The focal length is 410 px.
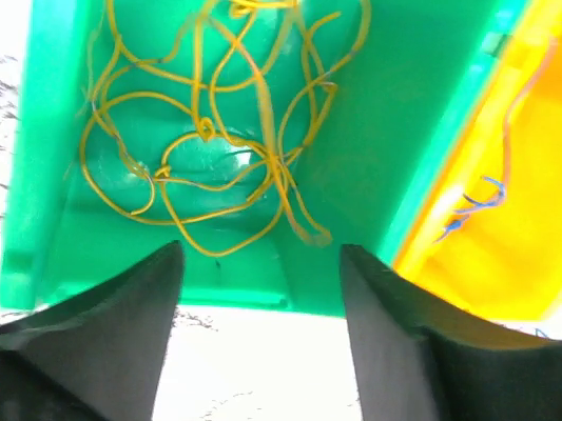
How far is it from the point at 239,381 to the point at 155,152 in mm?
178

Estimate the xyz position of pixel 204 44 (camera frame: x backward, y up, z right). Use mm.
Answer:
(-164, 67, -31)

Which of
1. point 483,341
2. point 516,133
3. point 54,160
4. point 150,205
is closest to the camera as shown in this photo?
point 483,341

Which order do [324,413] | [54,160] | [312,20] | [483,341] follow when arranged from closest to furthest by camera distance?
[483,341]
[54,160]
[312,20]
[324,413]

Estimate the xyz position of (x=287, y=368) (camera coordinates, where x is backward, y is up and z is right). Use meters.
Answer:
(-0.294, -0.112, 0.004)

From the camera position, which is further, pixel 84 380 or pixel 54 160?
pixel 54 160

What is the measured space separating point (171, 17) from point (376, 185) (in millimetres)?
101

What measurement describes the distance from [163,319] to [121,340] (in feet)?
0.106

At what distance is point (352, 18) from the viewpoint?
6.89 inches

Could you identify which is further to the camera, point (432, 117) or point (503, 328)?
point (432, 117)

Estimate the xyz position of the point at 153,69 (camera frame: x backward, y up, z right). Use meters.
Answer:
(-0.164, 0.056, -0.051)

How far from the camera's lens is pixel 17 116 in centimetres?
15.9

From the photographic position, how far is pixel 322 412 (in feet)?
1.106

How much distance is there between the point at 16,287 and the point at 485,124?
5.76 inches

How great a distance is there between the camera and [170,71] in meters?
0.166

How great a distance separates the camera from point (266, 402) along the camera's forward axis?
0.306 metres

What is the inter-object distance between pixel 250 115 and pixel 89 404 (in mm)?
135

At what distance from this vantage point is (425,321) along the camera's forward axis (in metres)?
0.079

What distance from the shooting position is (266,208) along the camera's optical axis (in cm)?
21.0

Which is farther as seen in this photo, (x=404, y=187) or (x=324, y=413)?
(x=324, y=413)

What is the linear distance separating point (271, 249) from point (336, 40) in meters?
0.103

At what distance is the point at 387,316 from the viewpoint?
0.094 meters

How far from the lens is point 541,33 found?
0.118 meters
